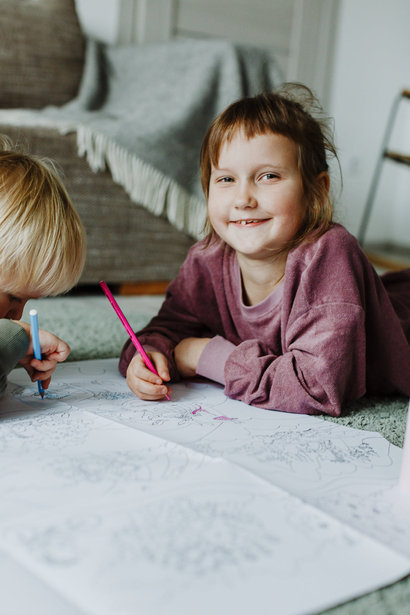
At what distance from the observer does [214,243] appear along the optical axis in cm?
93

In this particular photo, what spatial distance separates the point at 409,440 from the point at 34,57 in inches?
64.2

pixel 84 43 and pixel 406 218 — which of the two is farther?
pixel 406 218

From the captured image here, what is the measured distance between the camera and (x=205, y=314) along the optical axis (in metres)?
0.92

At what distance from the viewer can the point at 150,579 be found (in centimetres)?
36

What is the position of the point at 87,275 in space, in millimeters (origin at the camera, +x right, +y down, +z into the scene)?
(-310, -86, 1526)

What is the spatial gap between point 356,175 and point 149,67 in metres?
1.65

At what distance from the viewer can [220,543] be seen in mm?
405

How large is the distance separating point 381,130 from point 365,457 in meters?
2.86

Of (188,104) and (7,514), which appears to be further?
(188,104)

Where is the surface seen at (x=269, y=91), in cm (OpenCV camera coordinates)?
(10, -33, 88)

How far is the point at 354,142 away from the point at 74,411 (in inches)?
109

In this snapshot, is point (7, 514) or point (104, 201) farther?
point (104, 201)

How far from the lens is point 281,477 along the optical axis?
517mm

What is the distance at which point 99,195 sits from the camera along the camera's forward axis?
151cm

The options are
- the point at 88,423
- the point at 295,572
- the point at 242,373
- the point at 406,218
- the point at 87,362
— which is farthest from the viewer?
the point at 406,218

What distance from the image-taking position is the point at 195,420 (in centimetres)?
65

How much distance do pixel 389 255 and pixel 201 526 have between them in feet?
9.14

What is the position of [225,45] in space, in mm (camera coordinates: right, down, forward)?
(58, -746, 1646)

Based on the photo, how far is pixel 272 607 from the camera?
1.15 ft

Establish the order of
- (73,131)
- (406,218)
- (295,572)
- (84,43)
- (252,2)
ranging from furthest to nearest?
(406,218)
(252,2)
(84,43)
(73,131)
(295,572)

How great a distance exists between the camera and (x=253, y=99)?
81 cm

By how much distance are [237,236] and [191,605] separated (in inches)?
21.1
